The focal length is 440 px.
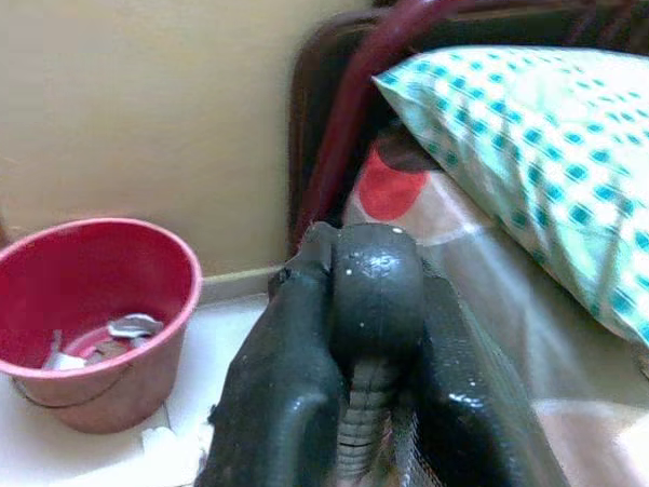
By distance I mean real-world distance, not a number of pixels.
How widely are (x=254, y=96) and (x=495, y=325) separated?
0.462 metres

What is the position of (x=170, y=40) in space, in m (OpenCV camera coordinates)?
(-0.198, -0.260, 0.557)

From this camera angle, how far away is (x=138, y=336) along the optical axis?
0.835m

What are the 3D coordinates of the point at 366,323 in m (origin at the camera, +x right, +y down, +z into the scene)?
(0.006, 0.012, 0.063)

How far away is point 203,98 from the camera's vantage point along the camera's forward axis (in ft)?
2.075

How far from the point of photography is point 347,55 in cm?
58.8

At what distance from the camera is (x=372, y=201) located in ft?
1.983

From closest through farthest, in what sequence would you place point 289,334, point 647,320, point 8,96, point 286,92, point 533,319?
point 289,334
point 647,320
point 533,319
point 8,96
point 286,92

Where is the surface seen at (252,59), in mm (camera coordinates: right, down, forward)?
(-101, -258, 614)

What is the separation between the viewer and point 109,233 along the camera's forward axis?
2.386 feet

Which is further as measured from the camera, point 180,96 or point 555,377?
point 180,96

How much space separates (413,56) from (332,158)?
0.177m

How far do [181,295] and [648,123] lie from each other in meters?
0.687

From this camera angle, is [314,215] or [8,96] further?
[314,215]

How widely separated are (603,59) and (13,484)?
3.363 ft

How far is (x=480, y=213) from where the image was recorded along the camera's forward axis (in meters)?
0.486

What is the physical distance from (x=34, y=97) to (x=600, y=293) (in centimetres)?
66.1

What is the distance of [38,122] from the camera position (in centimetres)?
57.4

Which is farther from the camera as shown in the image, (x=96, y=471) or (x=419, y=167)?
(x=96, y=471)

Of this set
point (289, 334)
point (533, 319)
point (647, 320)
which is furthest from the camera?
point (533, 319)

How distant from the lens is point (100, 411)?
2.245ft

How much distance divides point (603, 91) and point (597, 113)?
2.10 inches

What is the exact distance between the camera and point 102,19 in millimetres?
513
